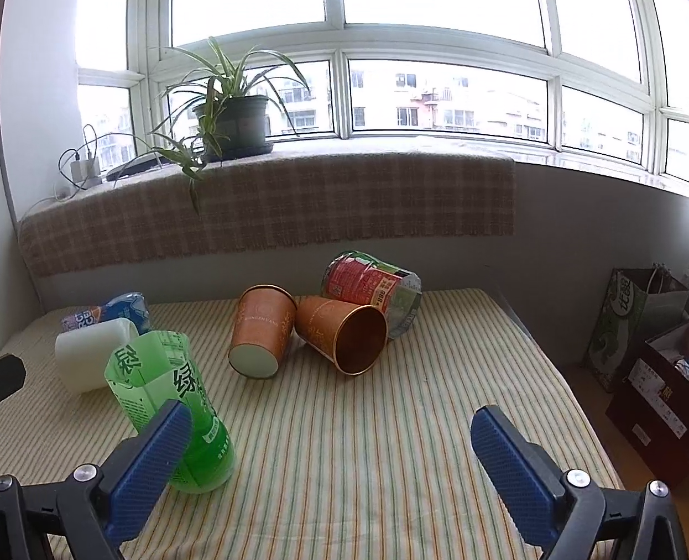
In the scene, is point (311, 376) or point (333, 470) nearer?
point (333, 470)

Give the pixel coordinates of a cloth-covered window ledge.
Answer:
(270, 207)

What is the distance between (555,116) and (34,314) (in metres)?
1.912

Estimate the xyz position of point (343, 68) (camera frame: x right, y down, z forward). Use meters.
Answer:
(0.005, -0.772, 1.072)

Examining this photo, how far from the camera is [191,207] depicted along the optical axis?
48.2cm

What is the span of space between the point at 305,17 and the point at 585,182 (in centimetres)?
109.6

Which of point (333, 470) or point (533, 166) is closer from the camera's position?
point (333, 470)

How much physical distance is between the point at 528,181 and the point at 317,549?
0.567 metres

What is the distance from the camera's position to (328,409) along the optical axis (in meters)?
0.299

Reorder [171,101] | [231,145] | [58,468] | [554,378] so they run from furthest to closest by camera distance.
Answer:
[171,101]
[231,145]
[554,378]
[58,468]

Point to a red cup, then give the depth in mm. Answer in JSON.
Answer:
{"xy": [370, 286], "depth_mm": 371}

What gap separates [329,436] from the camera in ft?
0.884

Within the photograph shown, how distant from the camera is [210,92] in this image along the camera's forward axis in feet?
1.440

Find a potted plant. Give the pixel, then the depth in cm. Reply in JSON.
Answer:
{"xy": [229, 126], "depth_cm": 55.4}

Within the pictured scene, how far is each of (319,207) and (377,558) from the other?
44.0 centimetres

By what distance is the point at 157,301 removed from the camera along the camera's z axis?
0.544 meters

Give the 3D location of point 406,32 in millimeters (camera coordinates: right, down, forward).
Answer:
(243, -925, 1011)

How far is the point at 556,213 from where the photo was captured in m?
0.514

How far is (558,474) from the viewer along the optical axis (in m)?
0.063

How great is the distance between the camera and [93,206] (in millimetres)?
464
